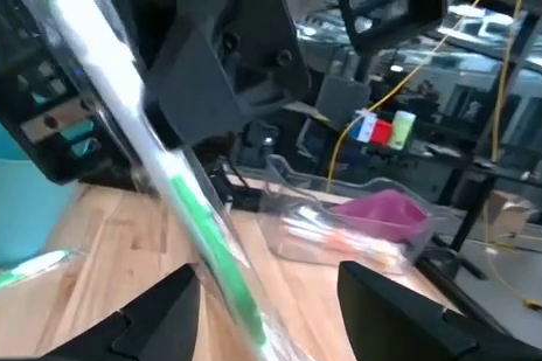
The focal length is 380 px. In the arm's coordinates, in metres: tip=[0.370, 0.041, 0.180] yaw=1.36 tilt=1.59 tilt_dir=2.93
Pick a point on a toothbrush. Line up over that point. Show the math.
Toothbrush: pixel (210, 250)
Where the gripper would land: (265, 315)
Offset right in the picture ≈ -0.020 m
Offset up in the picture ≈ -0.009 m (as if seen from straight overhead; perspective puts the point's pixel above the landing spot)
Picture right, in the arm's axes = (cos(yaw), sin(yaw)) = (cos(1.36), sin(1.36)) = (0.209, 0.978)
Picture up, in the arm's axes = (-sin(yaw), cos(yaw)) = (-0.978, 0.209)
Move = offset right × picture right + offset up × picture up = -0.020 × (0.209, 0.978) + (-0.009) × (-0.978, 0.209) = (0.005, -0.021) m
Goal = tip + move = (0.370, 0.041) + (0.005, -0.021) = (0.375, 0.020) m
Distance to move = √(0.005² + (-0.021)²) = 0.022 m
Lined up before moving (within 0.02 m)? 0.022 ≥ 0.02, so no
